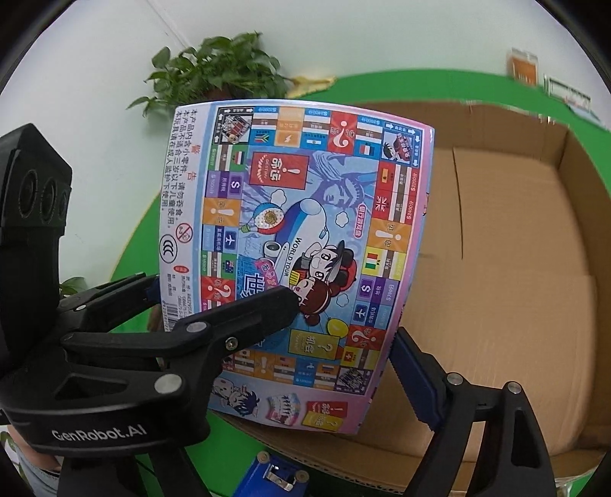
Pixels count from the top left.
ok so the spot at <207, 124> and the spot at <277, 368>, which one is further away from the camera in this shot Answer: the spot at <277, 368>
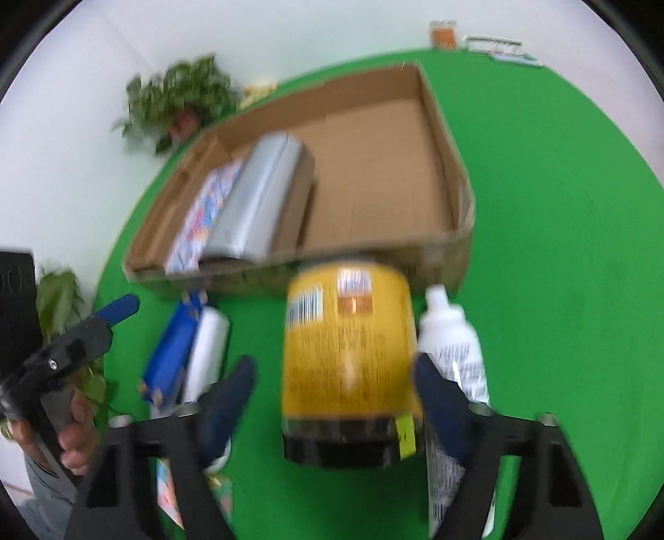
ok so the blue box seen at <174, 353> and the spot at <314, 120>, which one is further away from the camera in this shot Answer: the spot at <314, 120>
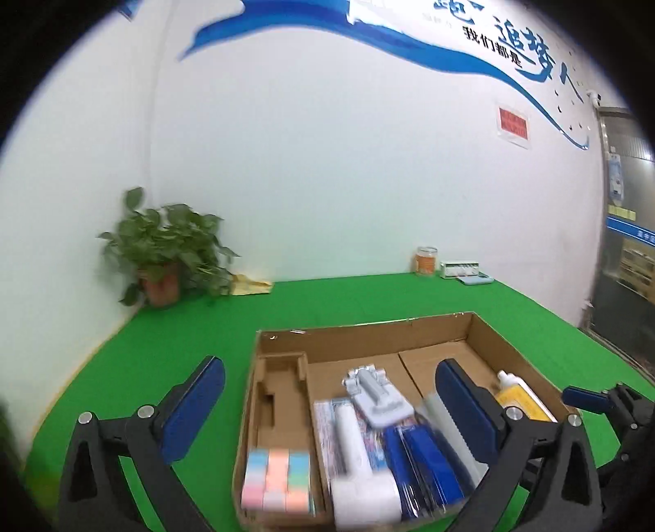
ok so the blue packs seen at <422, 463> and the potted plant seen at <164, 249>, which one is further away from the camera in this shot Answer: the potted plant
